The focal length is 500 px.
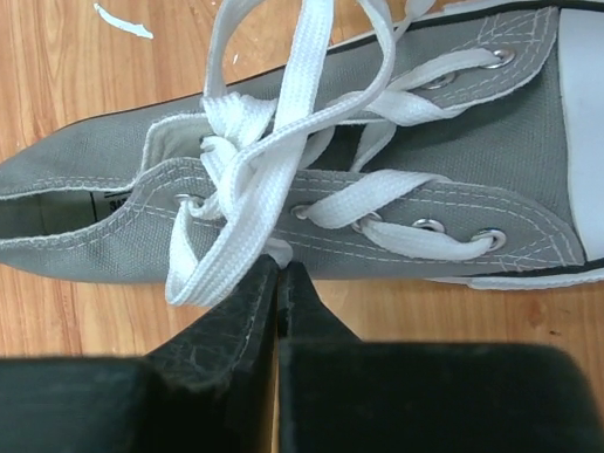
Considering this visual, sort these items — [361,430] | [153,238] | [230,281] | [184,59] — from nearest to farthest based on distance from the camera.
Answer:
[361,430] → [230,281] → [153,238] → [184,59]

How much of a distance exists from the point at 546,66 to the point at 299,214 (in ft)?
0.251

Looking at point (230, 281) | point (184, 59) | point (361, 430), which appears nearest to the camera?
point (361, 430)

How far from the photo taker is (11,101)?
0.232 metres

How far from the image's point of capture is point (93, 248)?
157mm

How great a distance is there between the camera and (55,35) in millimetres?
222

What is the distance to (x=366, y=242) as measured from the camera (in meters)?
0.137

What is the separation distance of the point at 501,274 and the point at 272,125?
0.081m

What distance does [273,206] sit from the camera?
0.119 metres

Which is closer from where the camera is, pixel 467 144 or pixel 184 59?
pixel 467 144

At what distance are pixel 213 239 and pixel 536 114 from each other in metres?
0.091

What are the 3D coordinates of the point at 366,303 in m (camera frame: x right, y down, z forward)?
(0.025, 0.029, 0.193)

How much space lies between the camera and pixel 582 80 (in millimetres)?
128

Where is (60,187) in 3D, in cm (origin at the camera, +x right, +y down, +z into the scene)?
(-7.8, -1.3, 16.1)

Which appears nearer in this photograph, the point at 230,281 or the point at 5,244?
the point at 230,281

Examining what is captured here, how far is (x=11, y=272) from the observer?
23.9 cm

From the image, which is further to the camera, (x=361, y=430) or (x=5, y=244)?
(x=5, y=244)

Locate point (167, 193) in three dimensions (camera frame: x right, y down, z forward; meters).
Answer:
(-0.037, -0.009, 0.138)

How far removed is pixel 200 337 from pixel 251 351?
11 mm

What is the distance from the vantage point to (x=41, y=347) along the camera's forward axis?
237mm

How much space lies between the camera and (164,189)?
138 millimetres

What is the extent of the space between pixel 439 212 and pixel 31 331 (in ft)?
0.669

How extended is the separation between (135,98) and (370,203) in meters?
0.133
